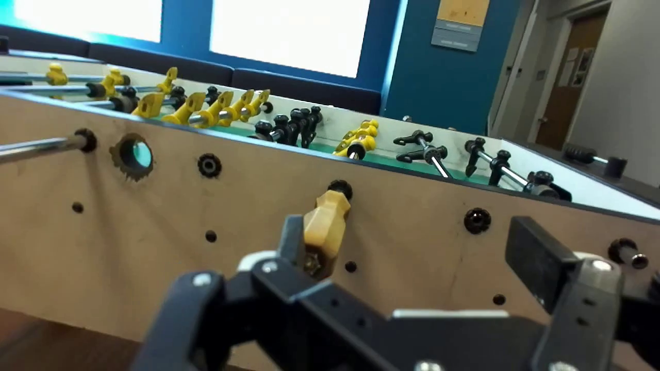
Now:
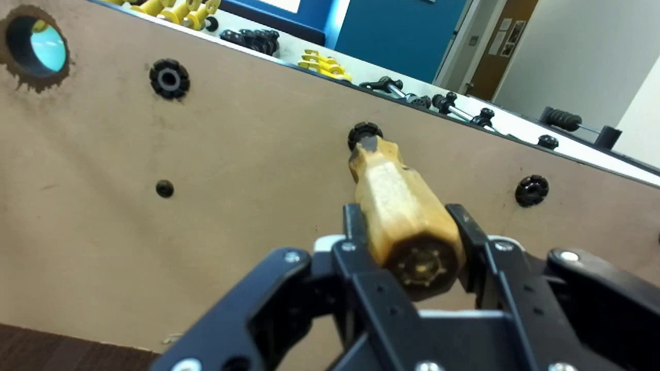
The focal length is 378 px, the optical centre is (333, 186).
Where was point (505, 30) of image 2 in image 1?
[573, 60]
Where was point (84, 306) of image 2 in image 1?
hidden
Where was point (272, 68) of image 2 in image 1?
[271, 151]
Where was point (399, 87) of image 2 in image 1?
[427, 139]
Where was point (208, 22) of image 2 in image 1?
[264, 107]
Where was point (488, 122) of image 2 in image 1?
[505, 163]
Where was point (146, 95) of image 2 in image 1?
[196, 176]
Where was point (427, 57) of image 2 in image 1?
[473, 104]
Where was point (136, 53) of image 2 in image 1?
[189, 152]
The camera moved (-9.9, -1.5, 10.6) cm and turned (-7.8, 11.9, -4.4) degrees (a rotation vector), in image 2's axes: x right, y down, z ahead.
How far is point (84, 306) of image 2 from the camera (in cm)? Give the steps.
Match in image 1: hidden, so can't triangulate
Depth by eye: about 33.7 cm
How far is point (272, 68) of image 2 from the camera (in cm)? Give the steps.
Match in image 1: (271, 151)
Lens distortion: small
With the camera's turn undone = (271, 151) rotated by (7.8, -11.9, 4.4) degrees = (189, 86)
Parallax in x = 189 - 272 = -83 px
Pixels from centre = 189 - 333 = -144 px
Depth = (focal length * move right - pixels from centre * move ahead) / parallax = (378 * (-9.9) - (-144) * 10.6) / (-83) = (-3742.2 - (-1526.4)) / (-83) = -2215.8 / (-83) = 26.7 cm
